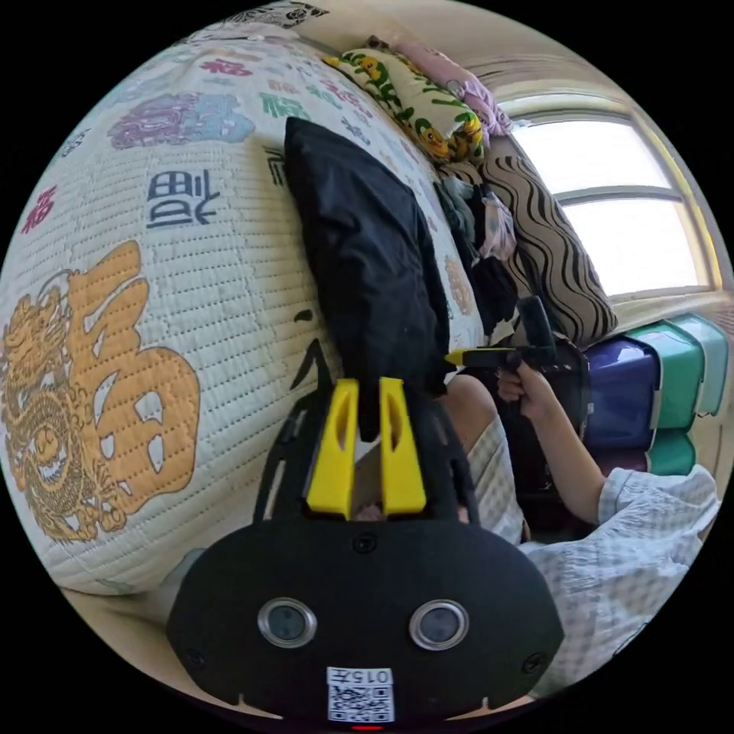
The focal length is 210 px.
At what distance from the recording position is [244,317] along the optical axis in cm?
13.9

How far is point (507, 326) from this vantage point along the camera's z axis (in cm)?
77.9

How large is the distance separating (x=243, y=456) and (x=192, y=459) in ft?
0.117

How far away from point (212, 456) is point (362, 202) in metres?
0.270

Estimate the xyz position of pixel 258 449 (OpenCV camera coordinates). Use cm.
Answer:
(-7.8, 5.3, 13.5)

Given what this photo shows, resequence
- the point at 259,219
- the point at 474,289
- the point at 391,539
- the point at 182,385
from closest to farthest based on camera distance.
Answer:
the point at 391,539 → the point at 182,385 → the point at 259,219 → the point at 474,289

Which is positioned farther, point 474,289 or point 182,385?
point 474,289

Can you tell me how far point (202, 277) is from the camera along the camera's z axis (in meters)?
0.115

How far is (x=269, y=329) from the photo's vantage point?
153 mm

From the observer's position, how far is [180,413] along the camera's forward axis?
100 millimetres

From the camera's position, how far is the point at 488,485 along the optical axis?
0.298 m

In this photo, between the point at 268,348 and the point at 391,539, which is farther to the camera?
the point at 268,348

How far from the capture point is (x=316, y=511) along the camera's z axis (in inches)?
2.38

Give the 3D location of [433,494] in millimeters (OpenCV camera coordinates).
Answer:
(21, 39, 63)

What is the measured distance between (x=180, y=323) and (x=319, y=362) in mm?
115

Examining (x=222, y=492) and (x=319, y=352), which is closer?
(x=222, y=492)

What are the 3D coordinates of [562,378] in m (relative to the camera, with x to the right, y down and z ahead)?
(0.669, 0.010, 0.569)

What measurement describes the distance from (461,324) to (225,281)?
1.567 ft

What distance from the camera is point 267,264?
6.04 inches

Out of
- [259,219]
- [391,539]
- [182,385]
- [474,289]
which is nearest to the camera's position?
[391,539]

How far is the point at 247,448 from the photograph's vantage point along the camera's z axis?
0.130m

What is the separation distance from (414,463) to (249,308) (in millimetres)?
150

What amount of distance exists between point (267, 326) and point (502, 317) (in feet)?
2.758
